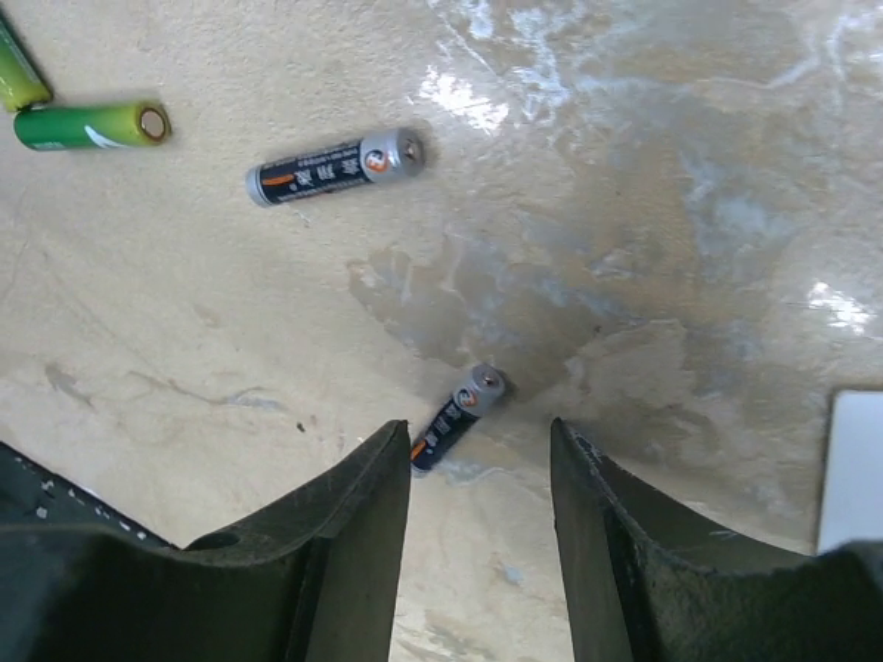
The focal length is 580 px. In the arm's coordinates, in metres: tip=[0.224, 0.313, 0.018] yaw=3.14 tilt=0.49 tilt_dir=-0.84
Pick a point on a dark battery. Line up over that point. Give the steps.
Dark battery: at (457, 417)
Going straight down, the gripper lands at: (487, 418)
Offset right in the picture: about -0.008 m
Offset up in the picture: about 0.000 m
Picture right, in the arm's axes = (cos(yaw), sin(yaw)) = (cos(3.14), sin(3.14)) = (-1.000, 0.002)
Picture up, in the arm's axes = (-sin(yaw), cos(yaw)) = (-0.002, -1.000)
Move = offset right * picture right + offset up * picture up = -0.008 * (-1.000, 0.002) + 0.000 * (-0.002, -1.000) = (0.008, 0.000) m
Goal = tip + move = (0.224, 0.313) + (0.008, 0.000) = (0.232, 0.313) m
Length of the move = sqrt(0.008^2 + 0.000^2) = 0.008 m
Lined up before the move (within 0.02 m)? 0.008 < 0.02, so yes
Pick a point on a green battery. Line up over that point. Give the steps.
Green battery: at (89, 124)
Going straight down, the gripper lands at: (487, 418)
Offset right in the picture: about -0.098 m
Offset up in the picture: about 0.071 m
Picture right, in the arm's axes = (cos(yaw), sin(yaw)) = (cos(3.14), sin(3.14)) = (-1.000, 0.002)
Picture up, in the arm's axes = (-sin(yaw), cos(yaw)) = (-0.002, -1.000)
Move = offset right * picture right + offset up * picture up = -0.098 * (-1.000, 0.002) + 0.071 * (-0.002, -1.000) = (0.098, -0.071) m
Goal = tip + move = (0.224, 0.313) + (0.098, -0.071) = (0.322, 0.242) m
Length of the move = sqrt(0.098^2 + (-0.071)^2) = 0.121 m
Lined up before the move (within 0.02 m)? 0.121 >= 0.02, so no
